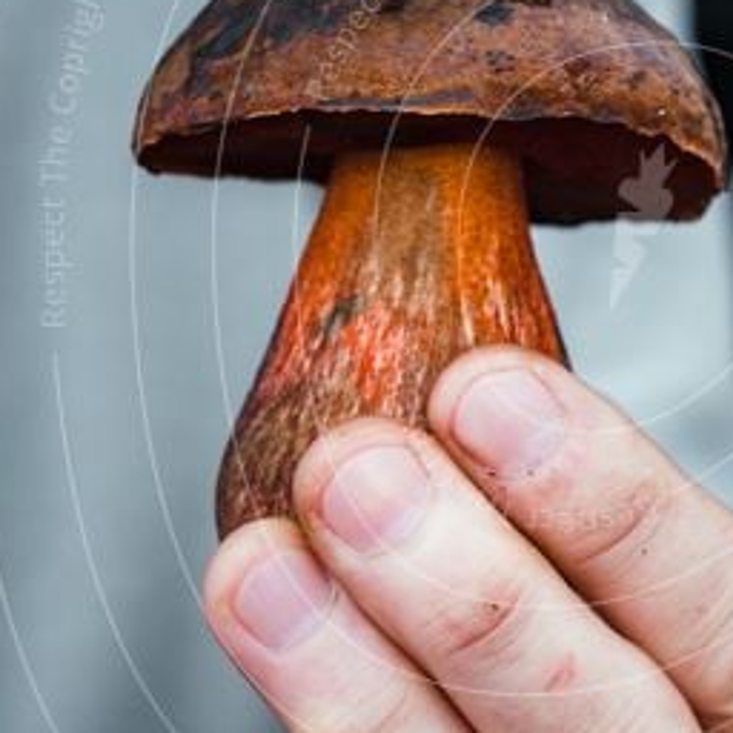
For my lab report, what is the width of the mushroom stem at pixel (387, 307)?
a. 1.8cm
b. 0.9cm
c. 3.9cm
c
Give the depth of the brown mushroom cap at pixel (436, 78) relative to the camera.
a. 42.9cm
b. 28.2cm
a
